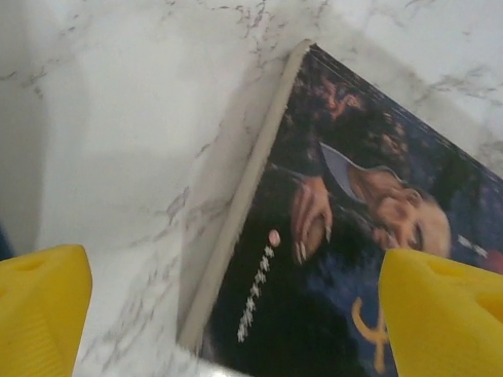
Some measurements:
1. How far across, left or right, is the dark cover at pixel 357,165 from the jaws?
2 in to the right.
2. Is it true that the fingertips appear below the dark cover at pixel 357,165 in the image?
Yes.
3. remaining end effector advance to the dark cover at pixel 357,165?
4 in.
